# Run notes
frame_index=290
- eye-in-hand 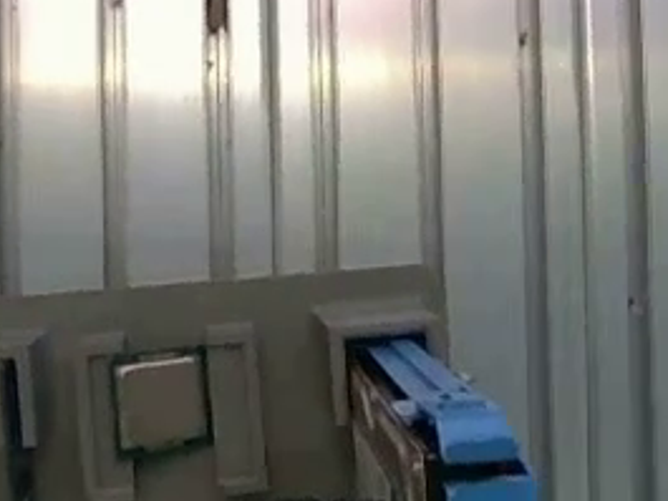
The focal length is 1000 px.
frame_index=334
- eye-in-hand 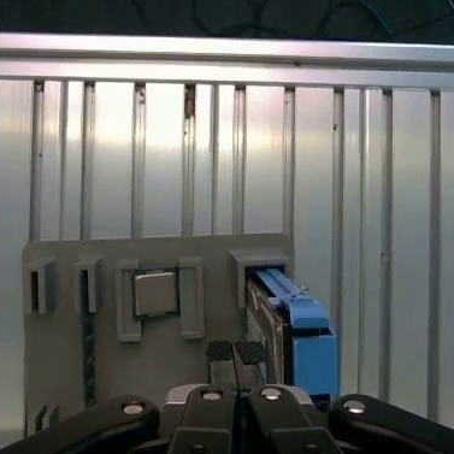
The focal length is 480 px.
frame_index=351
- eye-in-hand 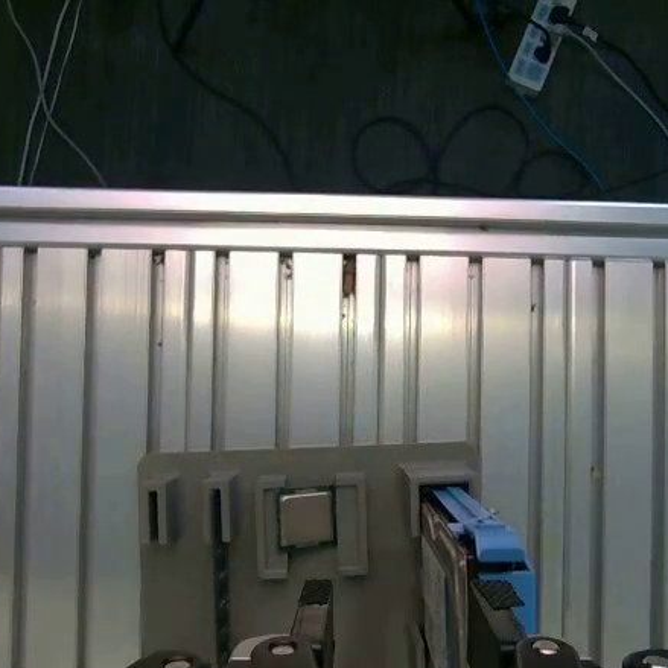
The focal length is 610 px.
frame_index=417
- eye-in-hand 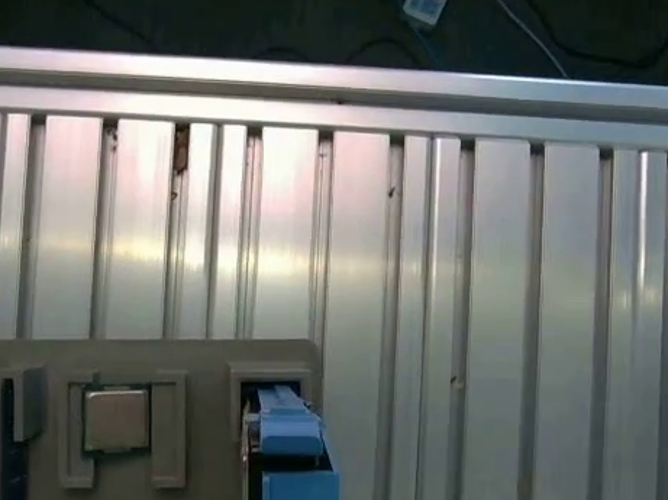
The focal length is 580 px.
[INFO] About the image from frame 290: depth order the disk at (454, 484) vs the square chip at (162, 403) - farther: the square chip
